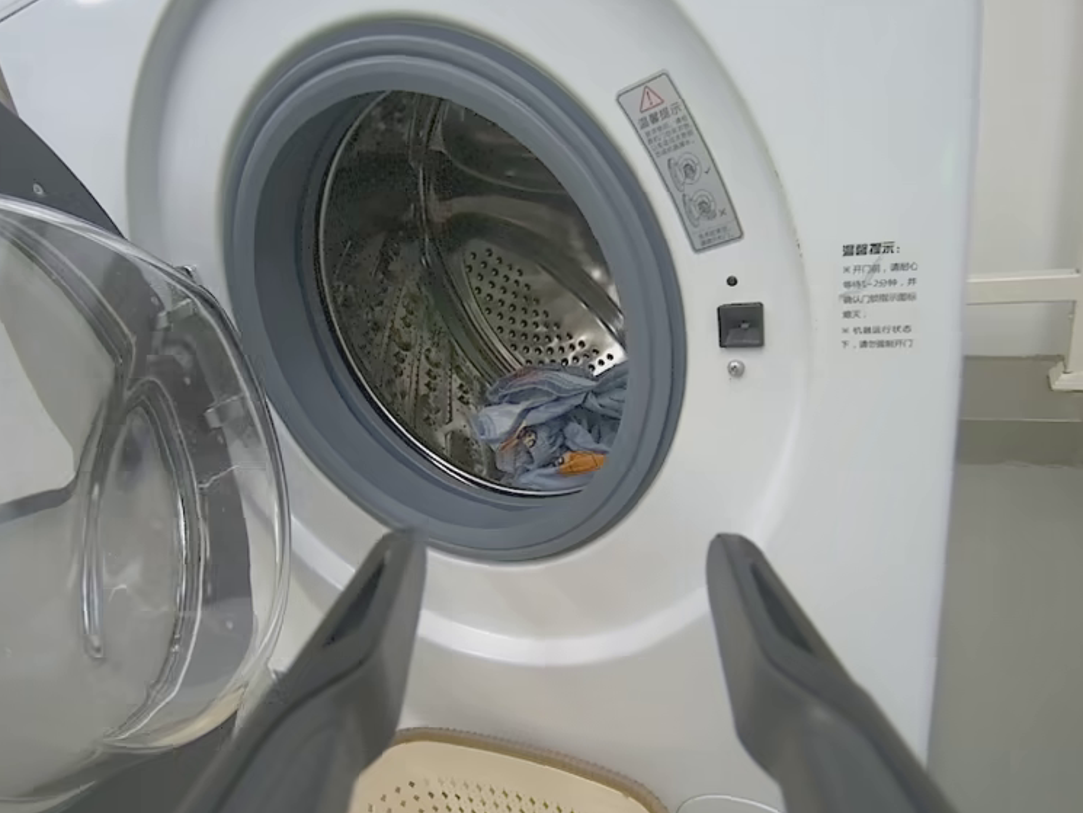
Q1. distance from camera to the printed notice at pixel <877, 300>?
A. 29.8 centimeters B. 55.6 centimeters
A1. A.

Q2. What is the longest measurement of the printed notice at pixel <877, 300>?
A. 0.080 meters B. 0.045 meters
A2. B.

